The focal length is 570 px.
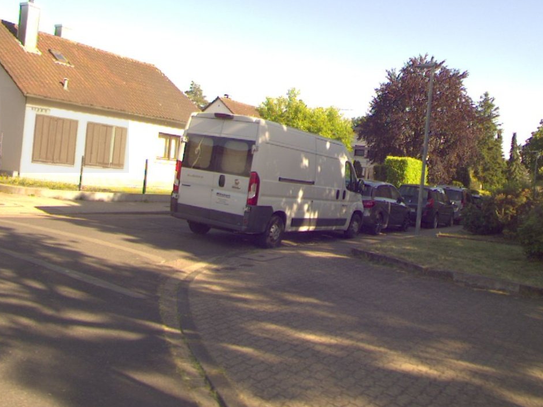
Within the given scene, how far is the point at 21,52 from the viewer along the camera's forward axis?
73.5 feet

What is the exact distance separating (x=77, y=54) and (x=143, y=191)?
7.94 metres

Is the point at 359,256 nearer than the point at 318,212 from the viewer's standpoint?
Yes

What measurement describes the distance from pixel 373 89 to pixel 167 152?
30060 mm

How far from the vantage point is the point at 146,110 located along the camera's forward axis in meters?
24.9

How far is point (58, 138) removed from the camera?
70.9 feet

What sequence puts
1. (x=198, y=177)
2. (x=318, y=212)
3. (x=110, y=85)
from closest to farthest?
(x=198, y=177) < (x=318, y=212) < (x=110, y=85)

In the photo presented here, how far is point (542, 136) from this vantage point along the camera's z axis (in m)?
54.1

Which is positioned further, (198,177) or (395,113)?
(395,113)

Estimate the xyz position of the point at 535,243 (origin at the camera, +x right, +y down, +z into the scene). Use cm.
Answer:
(487, 70, 1029)

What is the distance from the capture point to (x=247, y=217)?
10.6 m

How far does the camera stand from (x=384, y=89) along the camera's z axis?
4954cm

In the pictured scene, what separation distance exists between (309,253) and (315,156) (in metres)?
2.56

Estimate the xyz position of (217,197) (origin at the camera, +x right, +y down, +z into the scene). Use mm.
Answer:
(-1041, -124, 11150)

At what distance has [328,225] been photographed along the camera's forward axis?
1332 cm

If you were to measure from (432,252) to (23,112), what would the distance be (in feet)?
51.1

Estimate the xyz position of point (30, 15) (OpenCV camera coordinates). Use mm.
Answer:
(-9505, -7176, 22879)

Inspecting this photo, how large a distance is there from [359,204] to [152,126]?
13.4 m

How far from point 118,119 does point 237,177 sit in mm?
14369

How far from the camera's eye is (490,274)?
8819mm

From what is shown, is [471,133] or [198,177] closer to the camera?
[198,177]

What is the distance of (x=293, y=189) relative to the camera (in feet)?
38.5

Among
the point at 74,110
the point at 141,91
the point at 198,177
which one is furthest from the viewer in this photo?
the point at 141,91
